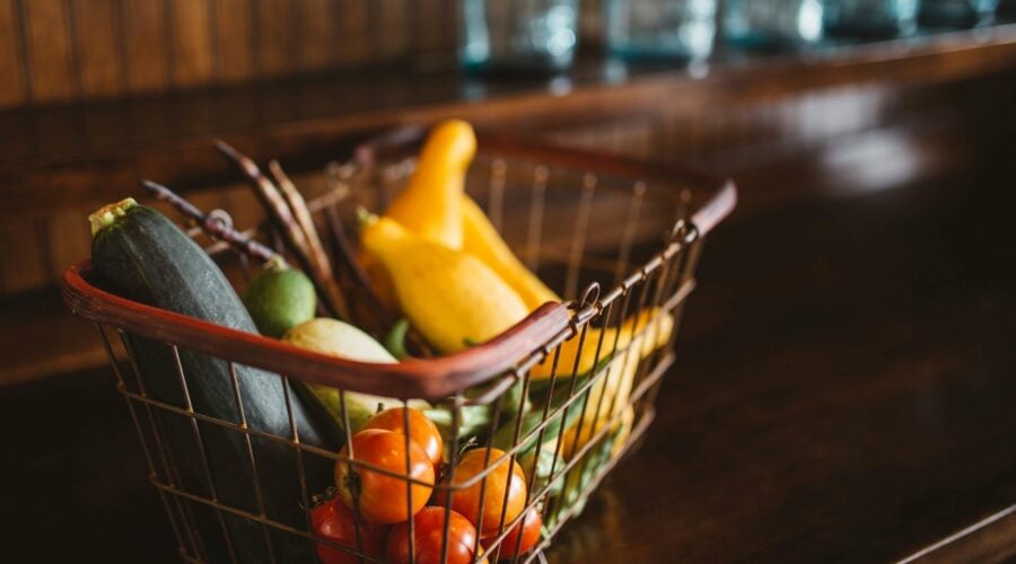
(1) Okay, the basket handle at 320,364 versus the yellow squash at 443,288: which one's closer to the camera?
Solution: basket handle
(2) Quick one: depth of pixel 597,431 (centimetres)? Just the number.
Solution: 90
(3) Please determine how far apart the cherry tomato at 379,484 and the yellow squash at 443,288 are. I need it in centimetres. Just the number.
Solution: 24
(4) Is the cherry tomato at 379,484 less than 90 cm from the camera?
Solution: yep
(5) Compared to pixel 77,162, how much farther from the lens is pixel 745,341 (centimetres)? Just the number.
Solution: 22
(6) How far from the camera would you say pixel 87,422 is (centimetres)? Just the number.
Solution: 102
(7) What is the direct line distance between pixel 87,422 and the basket handle at 320,364 (centimetres)? Just the number.
Solution: 42
